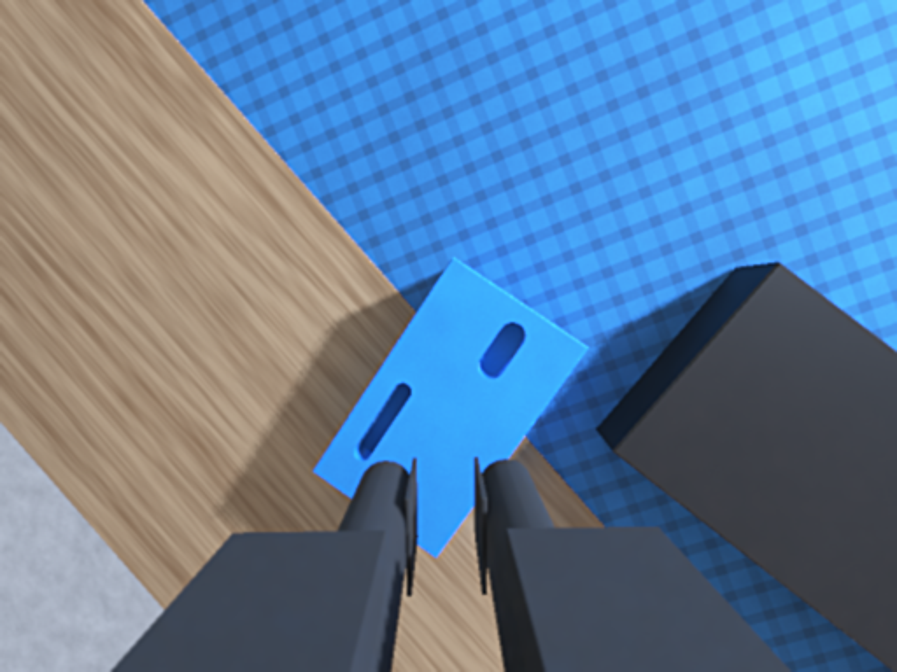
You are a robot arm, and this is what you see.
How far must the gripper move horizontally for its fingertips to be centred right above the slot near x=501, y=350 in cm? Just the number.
3.5

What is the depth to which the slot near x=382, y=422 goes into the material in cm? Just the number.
1.4

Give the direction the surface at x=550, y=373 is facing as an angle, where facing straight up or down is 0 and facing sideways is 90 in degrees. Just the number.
0

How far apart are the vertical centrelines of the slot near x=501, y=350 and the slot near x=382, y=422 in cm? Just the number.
5.7

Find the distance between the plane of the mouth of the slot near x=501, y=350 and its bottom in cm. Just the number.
0.9

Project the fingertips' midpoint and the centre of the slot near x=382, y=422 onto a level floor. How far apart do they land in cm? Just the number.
3.4

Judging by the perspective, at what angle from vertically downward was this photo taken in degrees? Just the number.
8

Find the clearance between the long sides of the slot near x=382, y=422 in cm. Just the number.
0.7

